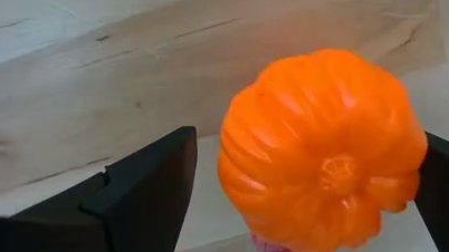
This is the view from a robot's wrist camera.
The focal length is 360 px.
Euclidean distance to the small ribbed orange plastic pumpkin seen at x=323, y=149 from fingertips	0.028m
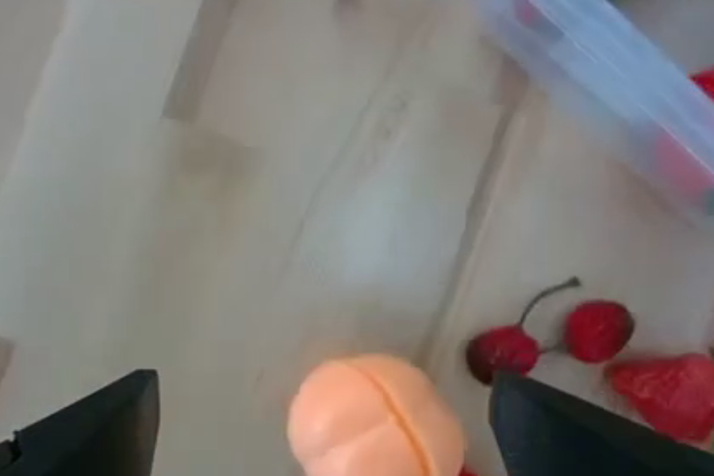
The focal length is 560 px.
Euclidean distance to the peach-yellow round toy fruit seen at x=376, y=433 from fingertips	0.061m
